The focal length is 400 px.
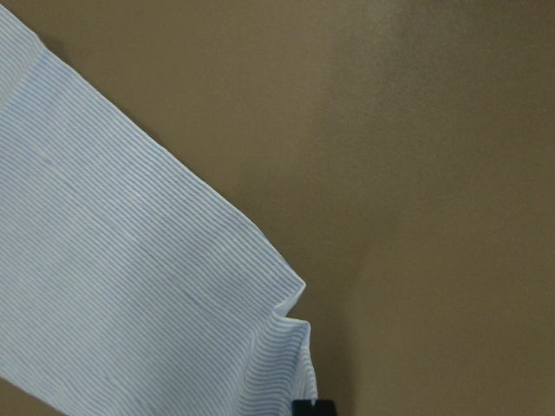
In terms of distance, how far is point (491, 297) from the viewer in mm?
208

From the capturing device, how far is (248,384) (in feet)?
0.69

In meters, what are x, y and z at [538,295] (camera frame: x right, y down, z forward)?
(0.134, 0.046, 0.206)

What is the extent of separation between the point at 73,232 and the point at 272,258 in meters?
0.11

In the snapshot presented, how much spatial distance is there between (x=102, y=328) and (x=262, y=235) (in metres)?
0.10

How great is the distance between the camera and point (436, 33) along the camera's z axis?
21.1 centimetres

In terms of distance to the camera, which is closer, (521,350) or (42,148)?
(521,350)

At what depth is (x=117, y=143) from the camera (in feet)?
0.74

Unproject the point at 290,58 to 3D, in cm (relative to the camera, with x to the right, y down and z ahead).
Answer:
(0.6, -8.1, 21.8)

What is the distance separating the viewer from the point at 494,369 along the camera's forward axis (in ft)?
0.68

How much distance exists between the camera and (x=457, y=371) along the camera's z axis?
21.0 cm

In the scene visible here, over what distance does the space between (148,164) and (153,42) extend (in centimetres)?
6.8

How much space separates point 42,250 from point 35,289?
0.02 meters

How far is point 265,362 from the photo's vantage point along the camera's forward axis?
20.5 centimetres

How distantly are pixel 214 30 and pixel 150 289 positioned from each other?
0.484ft

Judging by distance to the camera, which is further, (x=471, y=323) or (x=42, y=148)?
(x=42, y=148)

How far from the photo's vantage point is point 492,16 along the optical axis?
0.21 meters

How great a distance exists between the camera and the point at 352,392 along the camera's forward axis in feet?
0.70

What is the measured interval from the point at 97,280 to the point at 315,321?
0.402ft

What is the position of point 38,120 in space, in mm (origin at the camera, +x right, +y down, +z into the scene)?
(-138, -50, 229)
